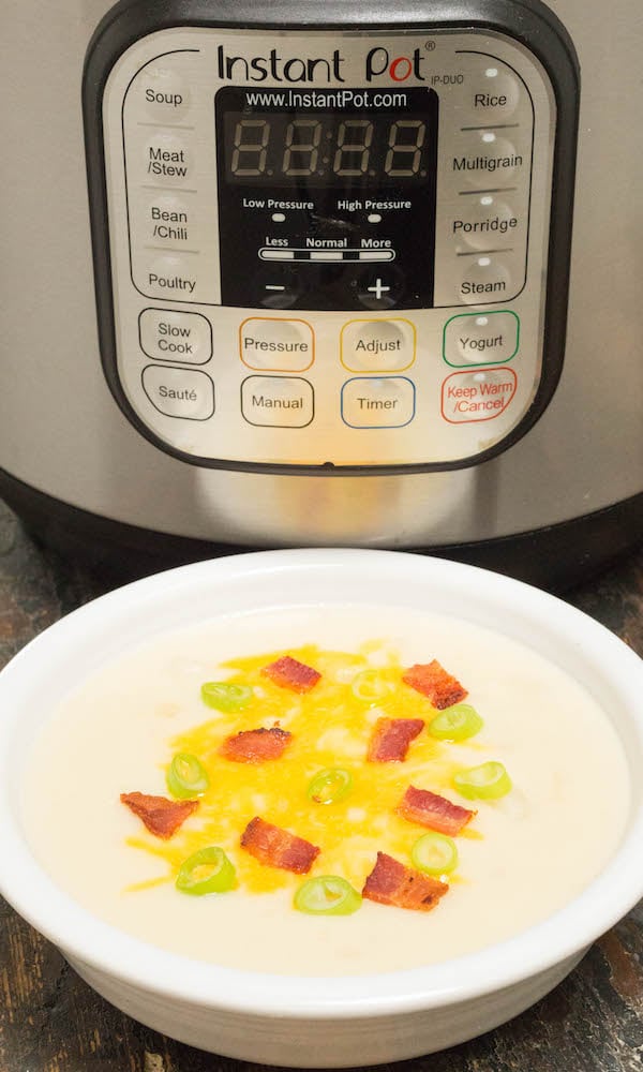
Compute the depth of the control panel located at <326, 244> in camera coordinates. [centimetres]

61.8 centimetres

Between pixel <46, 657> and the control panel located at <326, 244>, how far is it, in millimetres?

155 millimetres

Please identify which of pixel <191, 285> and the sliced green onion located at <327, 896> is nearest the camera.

the sliced green onion located at <327, 896>

